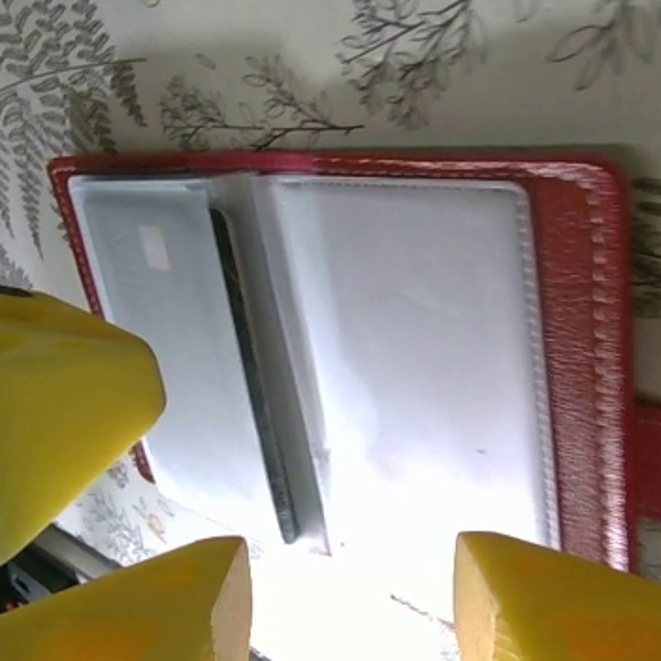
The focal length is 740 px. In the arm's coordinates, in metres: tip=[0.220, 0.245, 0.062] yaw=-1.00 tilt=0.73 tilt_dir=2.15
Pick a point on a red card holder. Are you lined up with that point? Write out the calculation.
Red card holder: pixel (575, 194)
Spot straight below the gripper: (522, 420)
Offset right in the picture ≈ 0.004 m
Offset up in the picture ≈ 0.040 m
Picture right, in the arm's axes = (cos(yaw), sin(yaw)) = (cos(-1.00), sin(-1.00)) = (0.540, -0.841)
Picture up, in the arm's axes = (-sin(yaw), cos(yaw)) = (0.841, 0.540)
Move = offset right × picture right + offset up × picture up = 0.004 × (0.540, -0.841) + 0.040 × (0.841, 0.540) = (0.036, 0.018) m
New position = tip + move = (0.220, 0.245) + (0.036, 0.018) = (0.256, 0.263) m
Distance to move = √(0.036² + 0.018²) = 0.040 m
Lined up (within 0.02 m)? 0.040 ≥ 0.02, so no
